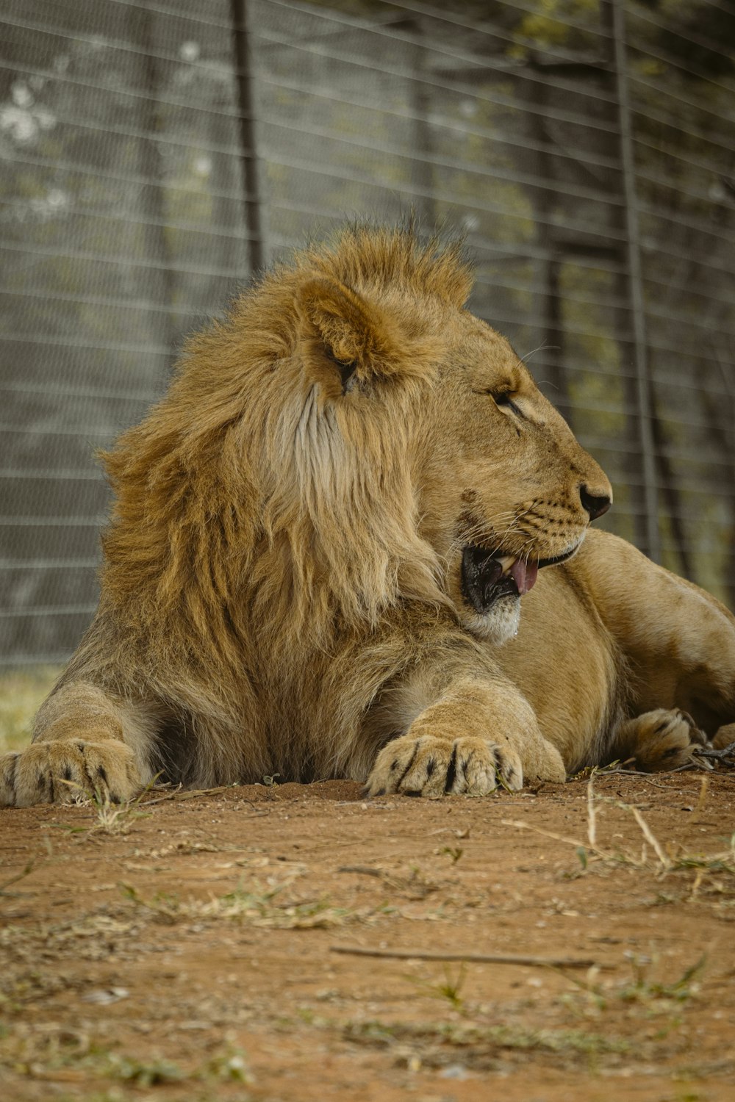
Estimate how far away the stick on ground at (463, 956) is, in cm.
306.8
